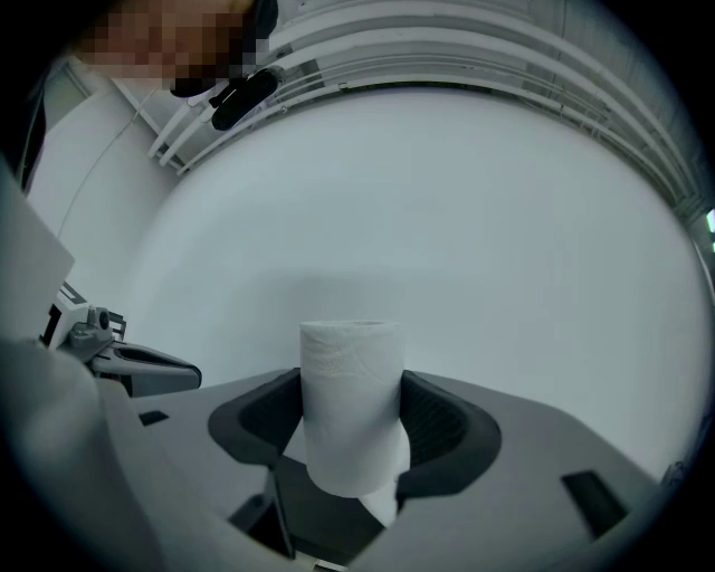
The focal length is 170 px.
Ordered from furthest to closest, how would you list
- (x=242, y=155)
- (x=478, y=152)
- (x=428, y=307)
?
(x=242, y=155) → (x=478, y=152) → (x=428, y=307)

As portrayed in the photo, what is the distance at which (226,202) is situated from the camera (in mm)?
469

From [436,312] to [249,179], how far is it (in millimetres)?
702

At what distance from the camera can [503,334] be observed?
6.79 inches

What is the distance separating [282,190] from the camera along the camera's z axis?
1.282ft

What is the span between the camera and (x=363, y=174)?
335 mm

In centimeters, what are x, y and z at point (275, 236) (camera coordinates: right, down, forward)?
(-17.0, -10.4, 32.3)

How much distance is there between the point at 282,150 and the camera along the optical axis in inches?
20.45

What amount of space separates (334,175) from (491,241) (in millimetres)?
354

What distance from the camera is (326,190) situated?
34.0cm

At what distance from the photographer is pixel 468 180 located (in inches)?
10.66

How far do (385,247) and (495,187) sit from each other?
271 millimetres

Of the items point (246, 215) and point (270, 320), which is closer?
point (270, 320)

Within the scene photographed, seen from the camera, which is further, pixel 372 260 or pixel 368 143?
pixel 368 143

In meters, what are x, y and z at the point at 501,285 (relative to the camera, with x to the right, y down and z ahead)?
(0.201, -0.001, 0.195)

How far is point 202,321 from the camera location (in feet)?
0.959

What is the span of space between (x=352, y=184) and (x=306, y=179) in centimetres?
14.4
